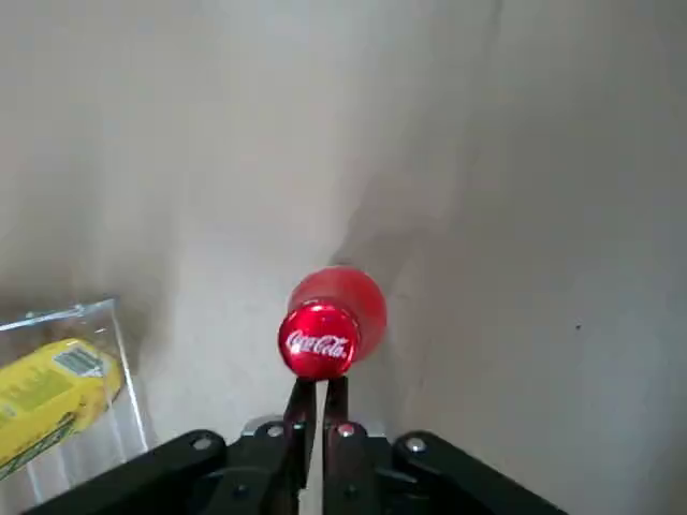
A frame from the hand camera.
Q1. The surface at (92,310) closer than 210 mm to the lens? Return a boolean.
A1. false

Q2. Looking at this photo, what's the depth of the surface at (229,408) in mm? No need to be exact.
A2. ~337 mm

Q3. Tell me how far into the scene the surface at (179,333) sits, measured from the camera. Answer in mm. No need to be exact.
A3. ~332 mm

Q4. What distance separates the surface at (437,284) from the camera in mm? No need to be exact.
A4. ~321 mm

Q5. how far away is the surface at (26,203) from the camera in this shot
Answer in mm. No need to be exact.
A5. ~326 mm

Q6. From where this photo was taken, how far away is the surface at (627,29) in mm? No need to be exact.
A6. ~299 mm

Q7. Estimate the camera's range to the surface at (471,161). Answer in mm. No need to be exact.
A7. ~311 mm

